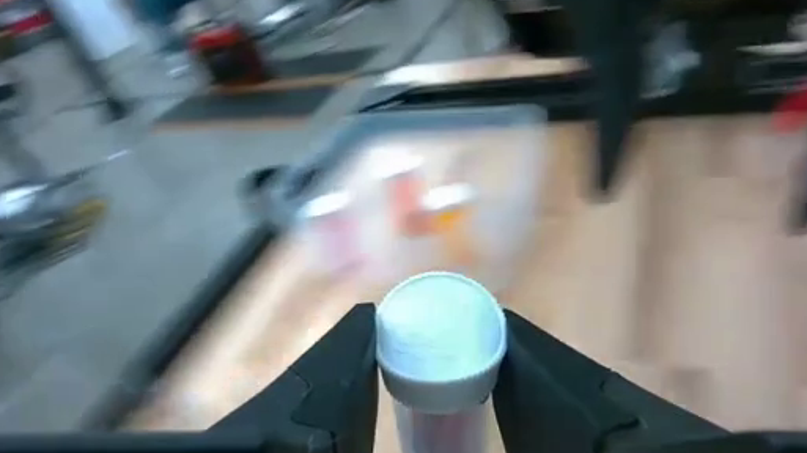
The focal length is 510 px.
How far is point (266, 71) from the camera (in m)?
3.472
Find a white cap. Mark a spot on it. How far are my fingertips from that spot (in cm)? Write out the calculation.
Where the fingertips would meet: pixel (435, 328), depth ~ 11.0 cm
White cap: pixel (441, 320), depth ~ 9.5 cm
Forward = object depth - fingertip depth = 9.5 - 11.0 = -1.5 cm
Right of the fingertips ~ 0.0 cm
Down from the fingertips ~ -0.4 cm
Straight-line distance = sqrt(forward**2 + right**2 + down**2) = sqrt((-1.5)**2 + 0.0**2 + (-0.4)**2) = 1.6 cm
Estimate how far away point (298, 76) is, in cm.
335.3
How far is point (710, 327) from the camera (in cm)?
29.4
